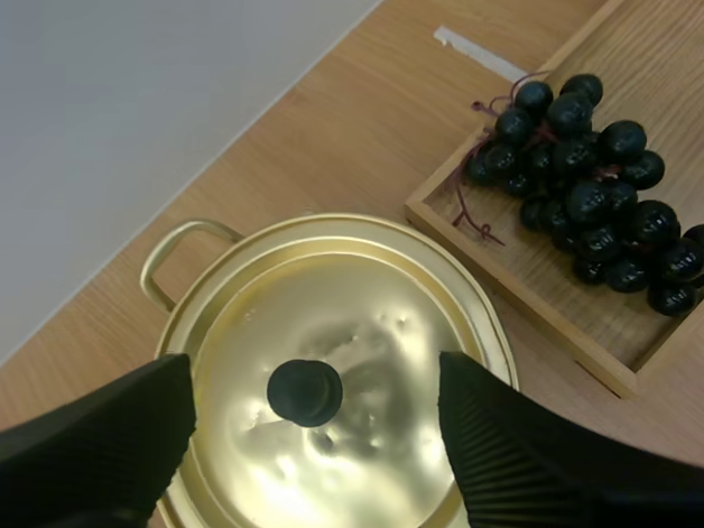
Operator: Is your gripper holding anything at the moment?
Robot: No, your gripper's fingers are open with nothing held between them.
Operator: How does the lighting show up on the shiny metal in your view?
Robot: As bright, glossy reflections
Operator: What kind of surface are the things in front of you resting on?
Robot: A light wood-grain surface
Operator: Is the tray at <521, 287> at less than 50 cm from the camera? (Y/N)
Robot: Y
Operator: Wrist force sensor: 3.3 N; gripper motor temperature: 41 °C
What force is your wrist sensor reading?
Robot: Your wrist force sensor reads 3.3 N.
